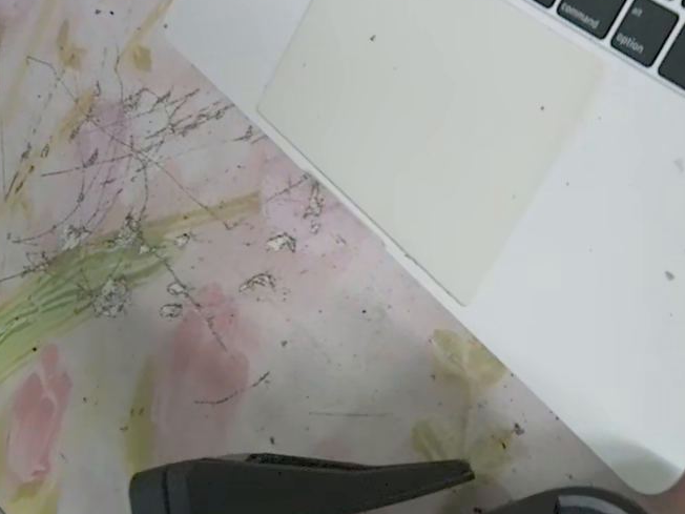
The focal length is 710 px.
The camera is separated from the surface at (x=605, y=24) by 0.206 metres.
The real-world distance between the surface at (x=455, y=69) and the surface at (x=86, y=218) is approximately 0.239 metres.
The camera is separated from the surface at (x=527, y=15) by 0.228 metres.
